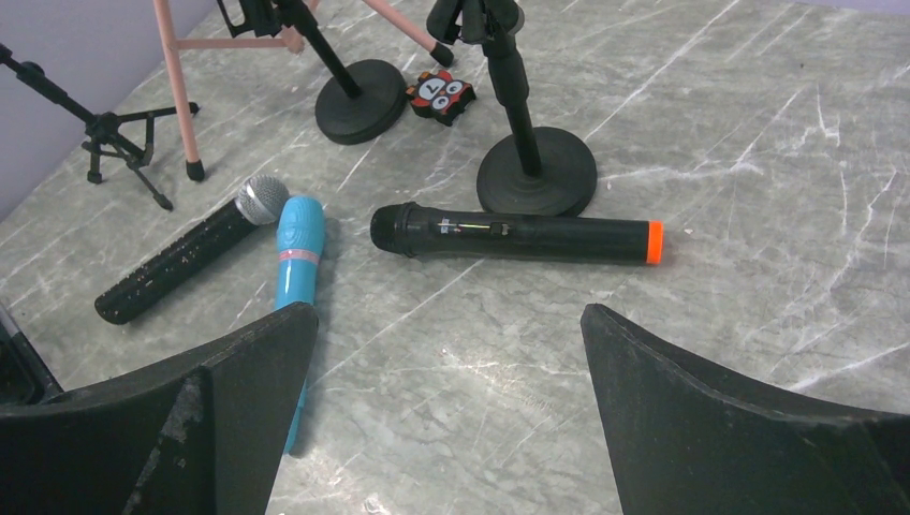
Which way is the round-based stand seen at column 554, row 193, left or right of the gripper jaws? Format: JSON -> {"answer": "right"}
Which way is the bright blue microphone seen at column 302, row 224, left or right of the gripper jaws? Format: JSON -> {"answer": "left"}
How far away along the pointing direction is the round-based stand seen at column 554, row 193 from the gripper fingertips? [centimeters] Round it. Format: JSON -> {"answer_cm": 22}
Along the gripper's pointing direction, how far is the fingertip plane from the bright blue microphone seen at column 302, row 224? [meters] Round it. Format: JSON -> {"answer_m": 0.22}
